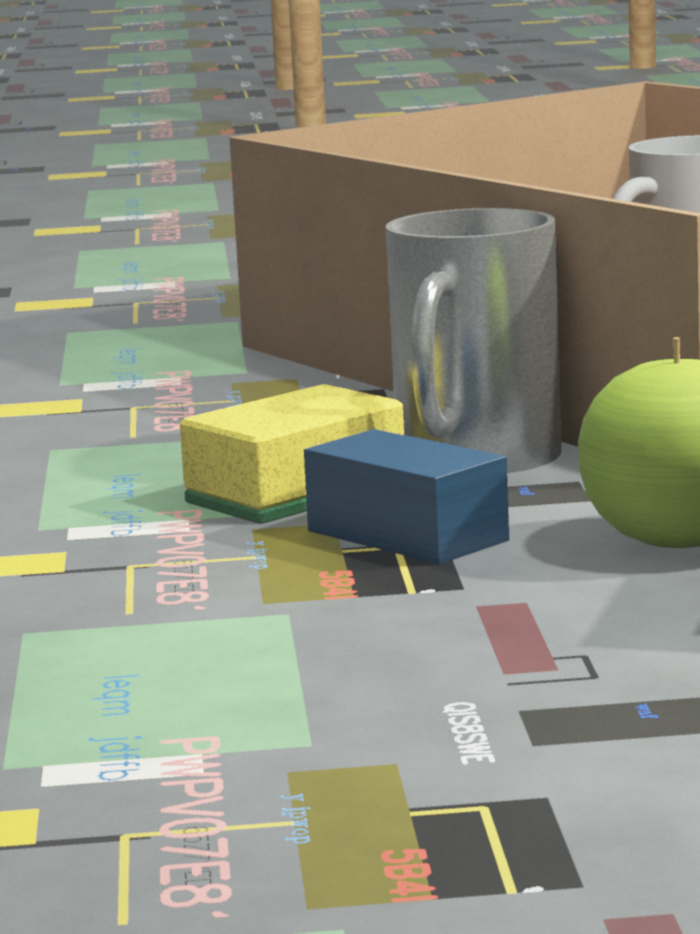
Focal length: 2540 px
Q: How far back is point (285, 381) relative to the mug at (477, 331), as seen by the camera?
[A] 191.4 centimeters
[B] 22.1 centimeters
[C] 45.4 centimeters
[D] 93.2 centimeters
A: B
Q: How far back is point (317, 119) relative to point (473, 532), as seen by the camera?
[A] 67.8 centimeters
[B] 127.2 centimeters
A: B
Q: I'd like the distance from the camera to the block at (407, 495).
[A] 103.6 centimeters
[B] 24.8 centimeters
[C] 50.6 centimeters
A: A
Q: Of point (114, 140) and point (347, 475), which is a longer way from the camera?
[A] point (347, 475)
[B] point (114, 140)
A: B
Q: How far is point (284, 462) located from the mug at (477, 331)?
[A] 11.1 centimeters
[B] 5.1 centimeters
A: A
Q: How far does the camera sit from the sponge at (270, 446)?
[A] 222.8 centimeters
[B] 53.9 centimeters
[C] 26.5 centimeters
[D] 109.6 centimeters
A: D
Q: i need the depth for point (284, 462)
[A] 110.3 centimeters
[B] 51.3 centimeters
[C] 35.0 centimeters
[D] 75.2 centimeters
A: A
